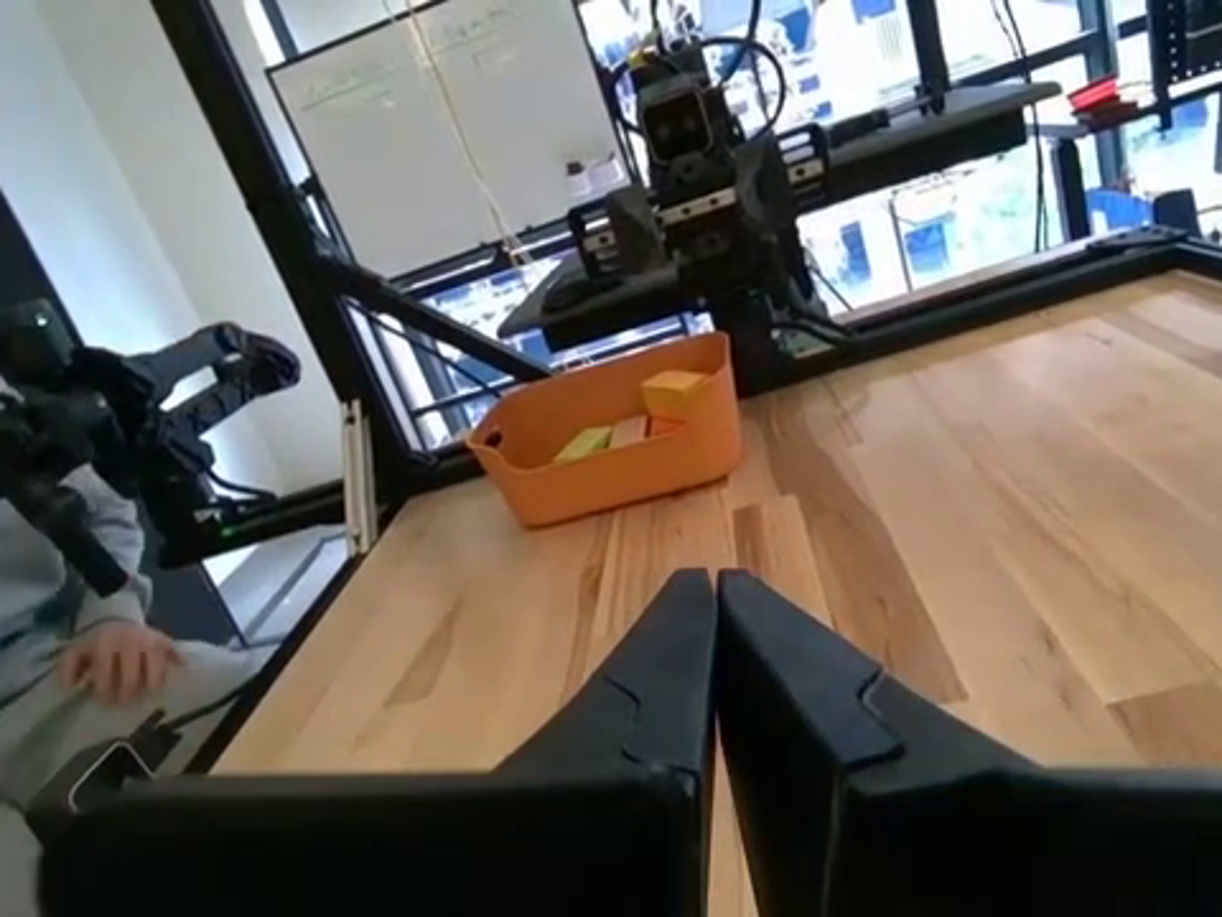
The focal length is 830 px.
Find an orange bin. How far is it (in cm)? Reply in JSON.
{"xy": [584, 398], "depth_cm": 71.2}
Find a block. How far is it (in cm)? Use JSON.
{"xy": [668, 390], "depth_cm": 63.5}
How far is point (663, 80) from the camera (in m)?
0.567
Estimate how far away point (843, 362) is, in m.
0.748
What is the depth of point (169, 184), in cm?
301.1
